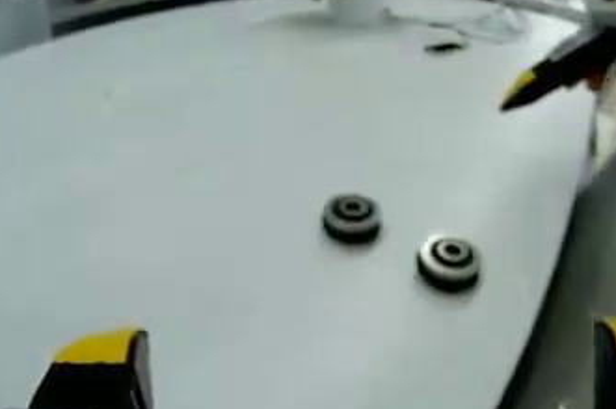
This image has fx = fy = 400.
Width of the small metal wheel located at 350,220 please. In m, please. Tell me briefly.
roughly 0.041 metres
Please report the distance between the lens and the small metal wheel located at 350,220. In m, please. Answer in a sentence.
The small metal wheel located at 350,220 sits about 0.275 metres away.
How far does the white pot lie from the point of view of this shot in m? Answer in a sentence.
Its depth is about 0.935 metres.
